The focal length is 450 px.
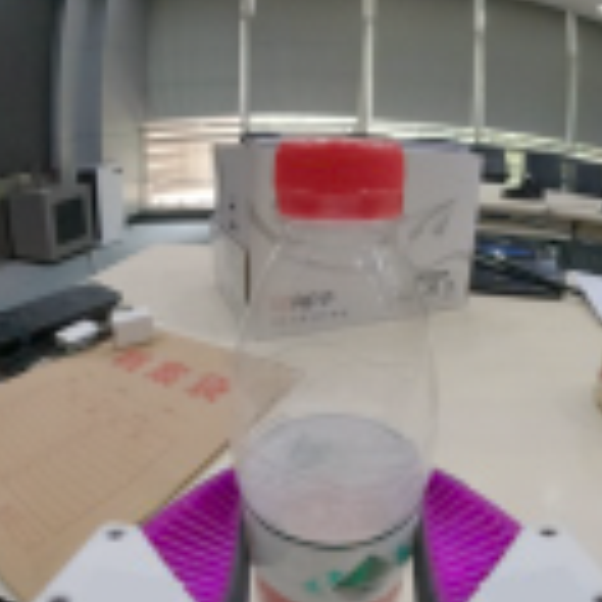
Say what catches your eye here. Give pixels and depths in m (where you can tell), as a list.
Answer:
- brown cardboard sheet [58, 425]: 0.338 m
- clear plastic cup [334, 543]
- white table [528, 390]: 0.401 m

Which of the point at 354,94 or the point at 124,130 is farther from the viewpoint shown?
the point at 354,94

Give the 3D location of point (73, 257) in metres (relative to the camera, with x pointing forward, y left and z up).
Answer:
(3.671, 2.073, 0.383)

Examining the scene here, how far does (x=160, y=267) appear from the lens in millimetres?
780

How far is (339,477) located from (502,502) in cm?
23.5

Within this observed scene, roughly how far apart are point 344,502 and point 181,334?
451 millimetres

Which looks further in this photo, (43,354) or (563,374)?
(43,354)

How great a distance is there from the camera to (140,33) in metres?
4.129

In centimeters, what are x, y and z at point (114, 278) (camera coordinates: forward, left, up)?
(71.8, 32.0, 3.8)

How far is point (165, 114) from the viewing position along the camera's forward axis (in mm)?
4747

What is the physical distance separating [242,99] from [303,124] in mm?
767

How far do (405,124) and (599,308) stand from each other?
4716 mm

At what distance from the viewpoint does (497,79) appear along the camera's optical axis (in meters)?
4.455

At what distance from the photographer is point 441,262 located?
1.847 feet

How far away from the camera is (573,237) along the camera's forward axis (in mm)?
1653

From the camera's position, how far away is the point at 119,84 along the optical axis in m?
3.962

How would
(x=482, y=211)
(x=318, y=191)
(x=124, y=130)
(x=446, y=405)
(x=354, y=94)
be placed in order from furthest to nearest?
(x=354, y=94), (x=124, y=130), (x=482, y=211), (x=446, y=405), (x=318, y=191)

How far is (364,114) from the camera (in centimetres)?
472.7
